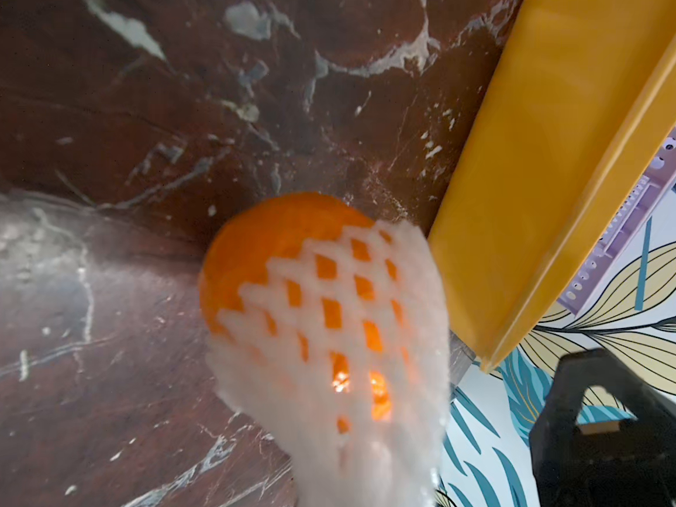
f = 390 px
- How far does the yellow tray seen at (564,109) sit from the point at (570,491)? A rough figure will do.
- Best guess: 6 inches.
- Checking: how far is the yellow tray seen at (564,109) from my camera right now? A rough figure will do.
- It's 6 inches away.
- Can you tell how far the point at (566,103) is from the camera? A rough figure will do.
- Depth: 6 inches.
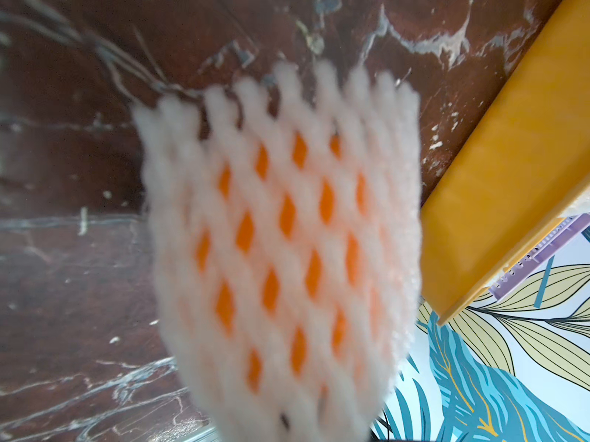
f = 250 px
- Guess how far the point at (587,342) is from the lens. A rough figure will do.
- Maybe 17 inches.
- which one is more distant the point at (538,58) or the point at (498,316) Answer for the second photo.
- The point at (498,316) is farther.
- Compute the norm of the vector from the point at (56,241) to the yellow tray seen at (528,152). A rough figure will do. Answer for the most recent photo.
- Roughly 8 inches.
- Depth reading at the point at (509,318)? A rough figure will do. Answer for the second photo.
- 20 inches, roughly.
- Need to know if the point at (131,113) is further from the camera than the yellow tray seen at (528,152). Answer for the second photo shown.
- no
